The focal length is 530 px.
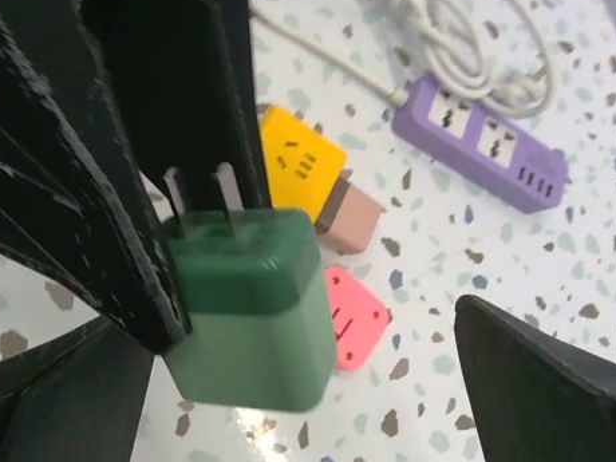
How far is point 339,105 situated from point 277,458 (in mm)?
261

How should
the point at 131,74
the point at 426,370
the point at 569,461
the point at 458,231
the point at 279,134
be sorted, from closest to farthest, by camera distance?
the point at 569,461 < the point at 131,74 < the point at 279,134 < the point at 426,370 < the point at 458,231

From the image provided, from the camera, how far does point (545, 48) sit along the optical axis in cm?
43.4

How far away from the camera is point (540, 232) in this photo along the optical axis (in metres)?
0.470

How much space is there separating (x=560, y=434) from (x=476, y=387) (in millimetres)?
44

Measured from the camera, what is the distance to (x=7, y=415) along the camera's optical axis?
75mm

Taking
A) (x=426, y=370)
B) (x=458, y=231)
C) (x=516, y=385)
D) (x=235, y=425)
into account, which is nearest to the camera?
(x=516, y=385)

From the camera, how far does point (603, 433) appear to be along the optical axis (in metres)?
0.074

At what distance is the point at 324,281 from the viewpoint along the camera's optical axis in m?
0.127

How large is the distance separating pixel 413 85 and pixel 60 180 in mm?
365

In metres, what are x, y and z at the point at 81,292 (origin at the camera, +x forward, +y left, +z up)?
(0.115, 0.050, -0.014)

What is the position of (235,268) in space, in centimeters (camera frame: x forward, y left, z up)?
(10.9, 1.5, -0.8)

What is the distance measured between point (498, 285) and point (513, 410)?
0.357m

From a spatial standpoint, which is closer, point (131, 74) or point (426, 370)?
point (131, 74)

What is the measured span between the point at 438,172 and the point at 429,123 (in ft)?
0.164

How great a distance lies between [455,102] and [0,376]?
388 millimetres

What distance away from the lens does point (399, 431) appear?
15.31 inches

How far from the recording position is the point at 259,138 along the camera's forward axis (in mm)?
129

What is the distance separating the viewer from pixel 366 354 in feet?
1.214

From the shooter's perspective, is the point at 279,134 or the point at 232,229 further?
the point at 279,134

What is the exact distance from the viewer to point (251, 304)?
112 millimetres

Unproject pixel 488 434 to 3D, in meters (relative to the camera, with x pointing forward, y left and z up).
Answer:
(0.121, -0.042, -0.048)

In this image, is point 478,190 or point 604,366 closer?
point 604,366
